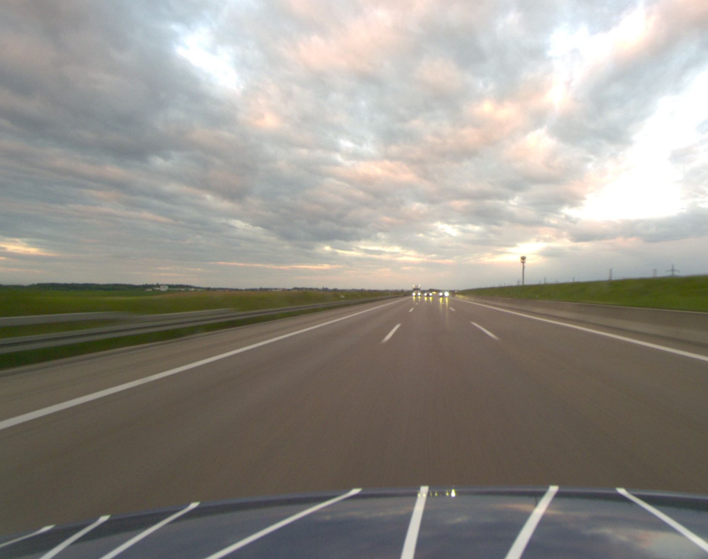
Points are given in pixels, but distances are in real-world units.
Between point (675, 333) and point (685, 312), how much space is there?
0.67 m

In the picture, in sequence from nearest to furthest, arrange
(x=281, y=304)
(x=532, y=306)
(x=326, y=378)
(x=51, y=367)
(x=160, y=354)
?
1. (x=326, y=378)
2. (x=51, y=367)
3. (x=160, y=354)
4. (x=532, y=306)
5. (x=281, y=304)

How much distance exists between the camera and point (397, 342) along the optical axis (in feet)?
40.5

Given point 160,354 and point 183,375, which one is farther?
point 160,354

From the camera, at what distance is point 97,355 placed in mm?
12036

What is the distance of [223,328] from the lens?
18.4 m

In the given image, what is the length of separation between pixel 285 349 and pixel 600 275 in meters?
75.4

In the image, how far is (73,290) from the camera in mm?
15685

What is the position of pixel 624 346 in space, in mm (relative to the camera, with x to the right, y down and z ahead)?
(7489, 1839, 9301)

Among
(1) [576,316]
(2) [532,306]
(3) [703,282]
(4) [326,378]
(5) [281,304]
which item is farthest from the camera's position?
(3) [703,282]

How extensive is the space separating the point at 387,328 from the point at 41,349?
36.2 feet

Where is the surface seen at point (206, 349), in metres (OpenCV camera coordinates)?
(-4.43, 2.22, 13.04)

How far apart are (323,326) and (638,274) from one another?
188ft

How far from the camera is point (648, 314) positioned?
10590 millimetres

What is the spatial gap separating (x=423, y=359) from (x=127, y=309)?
13229mm

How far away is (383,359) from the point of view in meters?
9.44

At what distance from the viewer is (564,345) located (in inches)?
390

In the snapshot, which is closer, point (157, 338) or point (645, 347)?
point (645, 347)

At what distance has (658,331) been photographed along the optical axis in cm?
994

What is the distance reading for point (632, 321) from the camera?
1147 centimetres

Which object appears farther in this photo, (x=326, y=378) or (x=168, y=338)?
(x=168, y=338)

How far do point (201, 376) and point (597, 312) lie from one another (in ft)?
46.6

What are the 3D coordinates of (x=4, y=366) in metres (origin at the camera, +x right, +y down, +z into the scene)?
(-7.41, 1.93, 9.90)
